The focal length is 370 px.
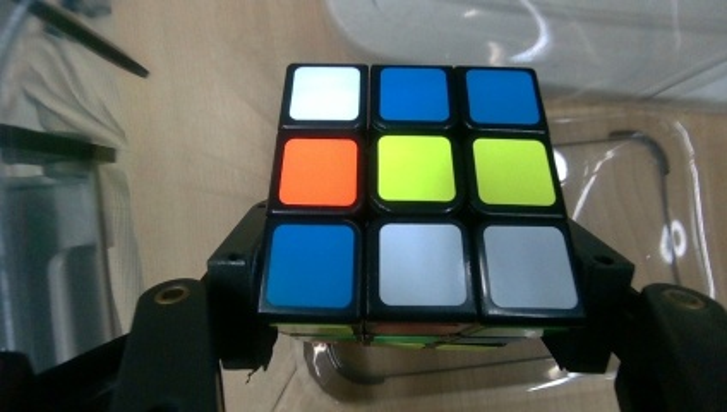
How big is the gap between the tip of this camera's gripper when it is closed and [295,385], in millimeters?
112

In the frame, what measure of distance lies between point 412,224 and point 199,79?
15.5cm

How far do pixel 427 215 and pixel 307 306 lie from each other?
0.030 metres

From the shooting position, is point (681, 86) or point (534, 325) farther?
point (681, 86)

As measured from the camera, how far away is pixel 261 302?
0.230 feet

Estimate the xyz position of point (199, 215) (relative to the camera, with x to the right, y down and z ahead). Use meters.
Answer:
(-0.080, 0.004, 0.183)

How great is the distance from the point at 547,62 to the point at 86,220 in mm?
243

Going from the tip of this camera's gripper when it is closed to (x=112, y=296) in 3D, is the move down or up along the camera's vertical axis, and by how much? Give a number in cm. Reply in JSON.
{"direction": "down", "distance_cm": 3.7}

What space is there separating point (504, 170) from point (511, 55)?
0.419ft

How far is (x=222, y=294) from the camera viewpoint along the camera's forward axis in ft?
0.242

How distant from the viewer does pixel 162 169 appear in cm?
18.4

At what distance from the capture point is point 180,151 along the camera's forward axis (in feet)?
0.601

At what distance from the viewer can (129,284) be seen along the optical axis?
187mm

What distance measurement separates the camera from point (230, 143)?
0.182 meters

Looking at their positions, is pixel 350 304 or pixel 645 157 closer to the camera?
pixel 350 304

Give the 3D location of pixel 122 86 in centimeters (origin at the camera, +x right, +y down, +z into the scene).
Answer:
(-12.0, -6.0, 18.5)

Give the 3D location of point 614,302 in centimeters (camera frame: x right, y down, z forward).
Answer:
(5.0, 1.9, 7.3)

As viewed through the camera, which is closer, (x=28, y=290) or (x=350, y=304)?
(x=350, y=304)

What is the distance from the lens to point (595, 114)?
179 millimetres

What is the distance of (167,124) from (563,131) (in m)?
0.194

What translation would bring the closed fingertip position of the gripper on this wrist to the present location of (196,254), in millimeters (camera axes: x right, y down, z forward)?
(-91, 15, 71)

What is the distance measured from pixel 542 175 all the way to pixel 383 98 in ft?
0.129

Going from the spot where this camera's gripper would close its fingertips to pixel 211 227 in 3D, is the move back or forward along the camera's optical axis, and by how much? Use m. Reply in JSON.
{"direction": "forward", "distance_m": 0.070}

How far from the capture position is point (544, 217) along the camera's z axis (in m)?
0.076

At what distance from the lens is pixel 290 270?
7.2 cm
